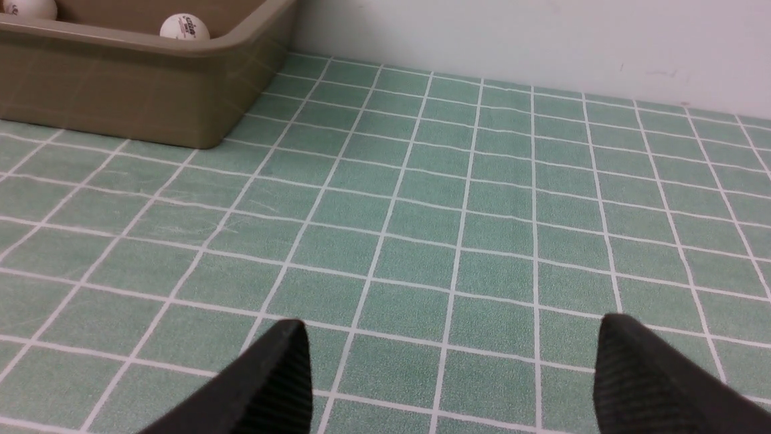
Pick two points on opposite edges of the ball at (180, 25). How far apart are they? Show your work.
Physical size ≈ 3.6 cm
Edges: (162, 24), (206, 28)
Apparent size = √((206 - 162)² + (28 - 24)²) = 44 px
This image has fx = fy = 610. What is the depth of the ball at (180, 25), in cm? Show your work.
Distance from the camera = focal length · physical size / apparent size = 610 · 3.6 / 44 = 49.9 cm
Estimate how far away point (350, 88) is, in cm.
53.0
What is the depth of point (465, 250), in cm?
37.0
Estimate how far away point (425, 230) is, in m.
0.38
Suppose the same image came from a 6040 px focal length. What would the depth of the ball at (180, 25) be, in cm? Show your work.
Distance from the camera = focal length · physical size / apparent size = 6040 · 3.6 / 44 = 494.2 cm
